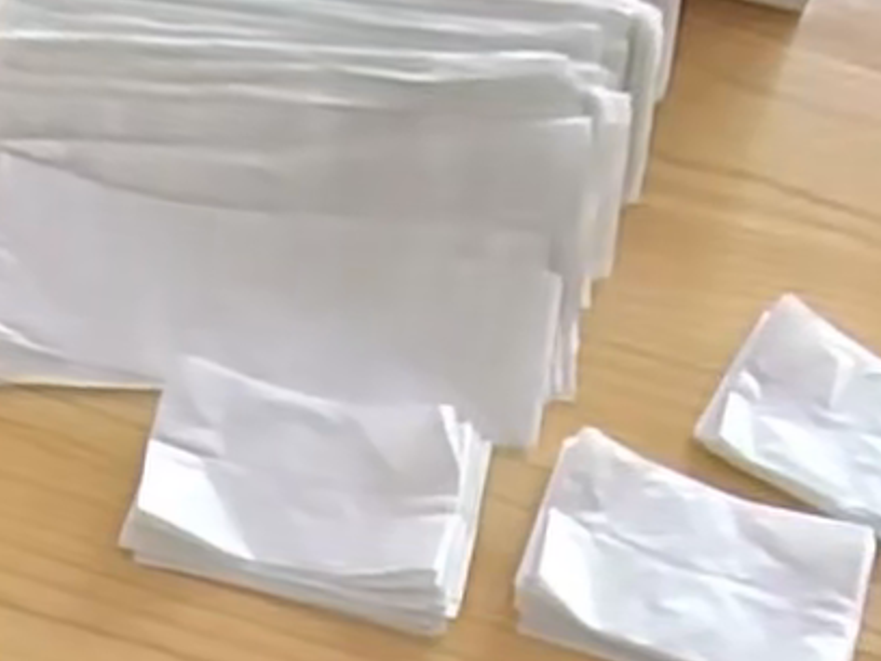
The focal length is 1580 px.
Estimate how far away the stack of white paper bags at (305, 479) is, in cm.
62.6
